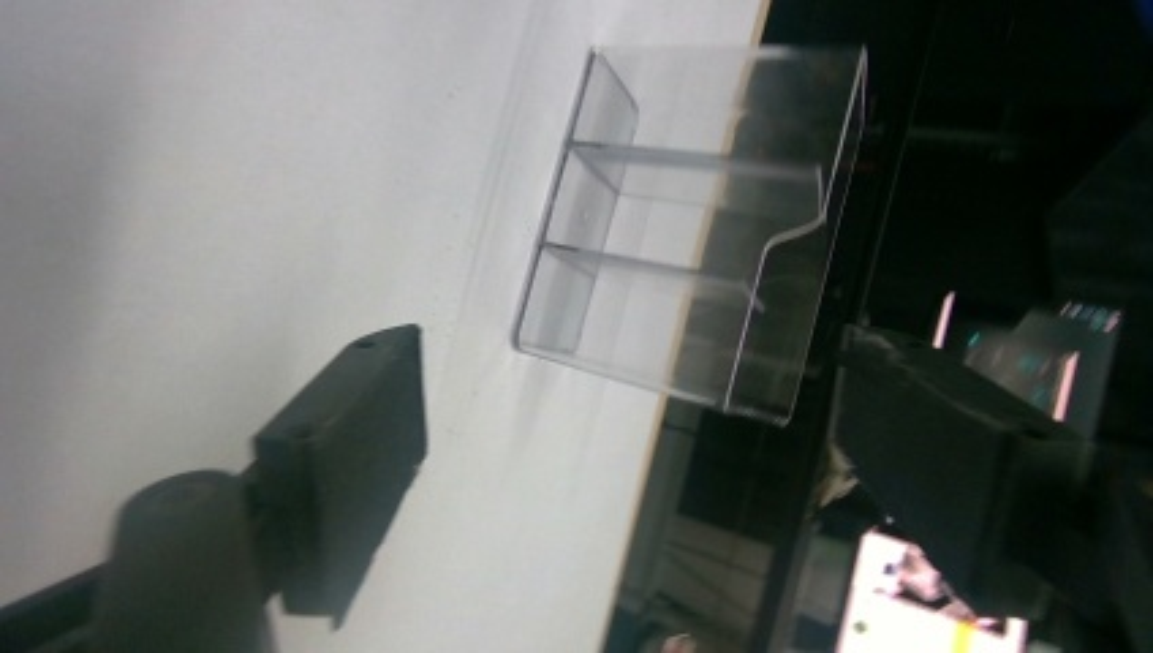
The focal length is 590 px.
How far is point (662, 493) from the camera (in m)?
1.587
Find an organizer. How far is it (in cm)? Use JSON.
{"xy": [675, 287], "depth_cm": 20.4}
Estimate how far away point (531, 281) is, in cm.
23.3
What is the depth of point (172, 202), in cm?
11.2
